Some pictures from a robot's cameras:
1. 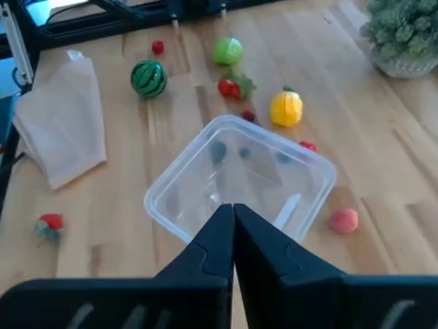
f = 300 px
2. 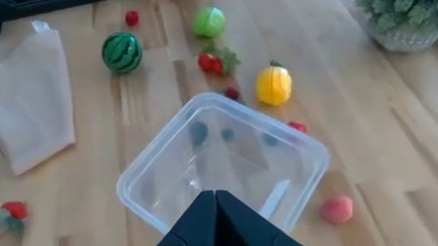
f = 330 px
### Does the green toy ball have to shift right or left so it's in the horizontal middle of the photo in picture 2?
Right

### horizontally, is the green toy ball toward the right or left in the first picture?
Left

